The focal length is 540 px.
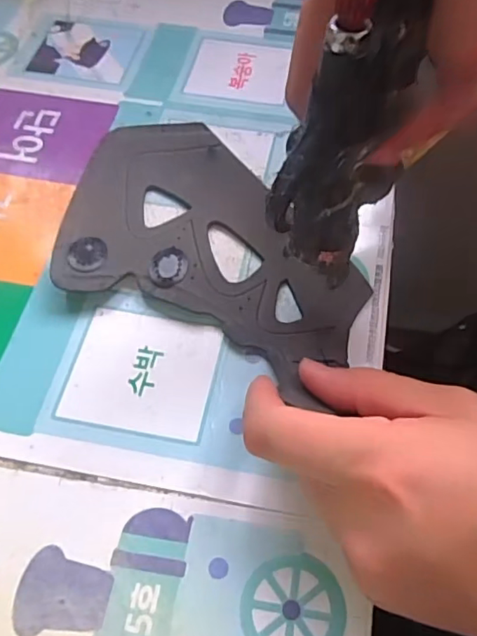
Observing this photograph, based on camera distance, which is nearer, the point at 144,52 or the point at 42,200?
the point at 42,200

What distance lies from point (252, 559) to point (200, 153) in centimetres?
22.1

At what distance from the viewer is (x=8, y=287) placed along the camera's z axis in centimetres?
28.6

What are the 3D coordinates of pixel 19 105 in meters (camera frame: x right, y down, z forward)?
(-0.141, -0.137, 0.358)

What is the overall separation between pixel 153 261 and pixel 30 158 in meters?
0.120

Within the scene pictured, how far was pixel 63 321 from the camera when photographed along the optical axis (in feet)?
0.902

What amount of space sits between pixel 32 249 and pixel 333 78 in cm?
19.4

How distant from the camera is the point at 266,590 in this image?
209mm

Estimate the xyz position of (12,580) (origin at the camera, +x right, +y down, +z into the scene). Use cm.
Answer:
(-8.9, 10.4, 21.6)

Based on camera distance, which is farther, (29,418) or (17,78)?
(17,78)

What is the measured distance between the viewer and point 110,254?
0.282m

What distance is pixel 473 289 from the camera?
104.2cm

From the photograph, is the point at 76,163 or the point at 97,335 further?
the point at 76,163

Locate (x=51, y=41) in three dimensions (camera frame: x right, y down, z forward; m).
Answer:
(-0.132, -0.196, 0.394)

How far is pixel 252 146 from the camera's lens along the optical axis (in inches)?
13.12

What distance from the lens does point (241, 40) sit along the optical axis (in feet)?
1.277

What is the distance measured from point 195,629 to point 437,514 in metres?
0.105

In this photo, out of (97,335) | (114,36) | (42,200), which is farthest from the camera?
(114,36)

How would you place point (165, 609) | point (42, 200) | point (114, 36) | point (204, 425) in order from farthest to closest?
point (114, 36) → point (42, 200) → point (204, 425) → point (165, 609)

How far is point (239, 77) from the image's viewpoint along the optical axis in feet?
1.211

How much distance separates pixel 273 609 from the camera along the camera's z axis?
20.6 cm

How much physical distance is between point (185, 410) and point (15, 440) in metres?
0.077

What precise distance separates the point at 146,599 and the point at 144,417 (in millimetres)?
75
